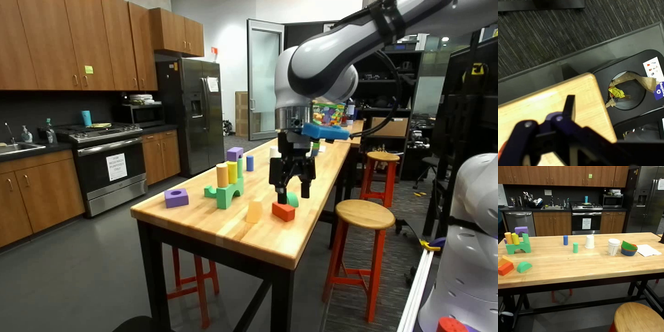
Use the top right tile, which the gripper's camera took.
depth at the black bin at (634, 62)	79 cm
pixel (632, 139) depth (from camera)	109 cm
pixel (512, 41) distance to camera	122 cm
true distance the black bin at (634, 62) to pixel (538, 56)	74 cm
